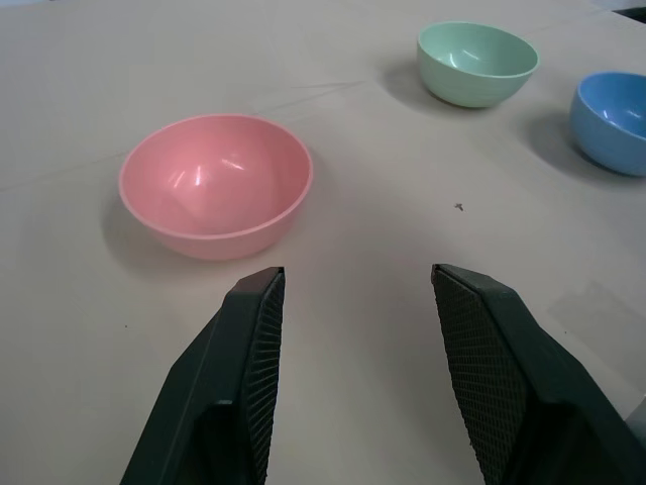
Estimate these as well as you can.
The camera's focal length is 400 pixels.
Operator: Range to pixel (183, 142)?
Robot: Approximately 318 mm
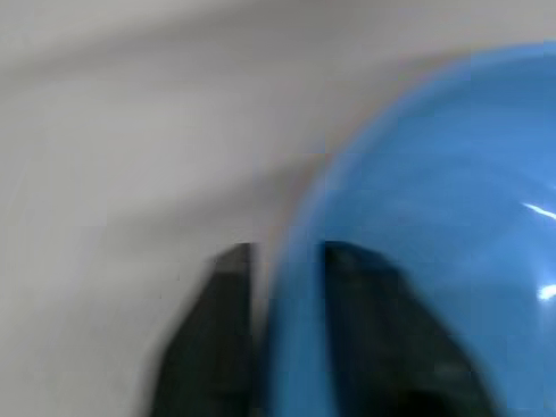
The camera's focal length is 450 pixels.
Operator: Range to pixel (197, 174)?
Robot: Approximately 133 mm
